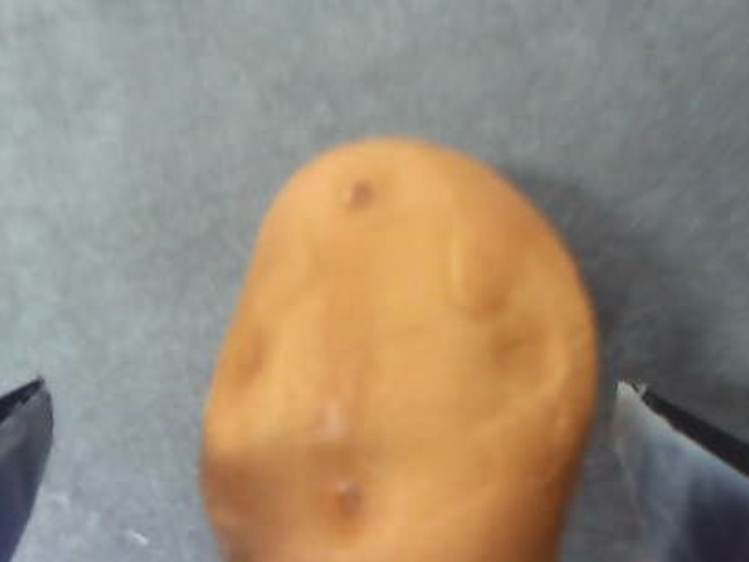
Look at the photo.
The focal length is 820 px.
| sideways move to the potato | 0.3 inches to the right |
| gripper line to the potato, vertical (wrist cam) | 0.4 inches up |
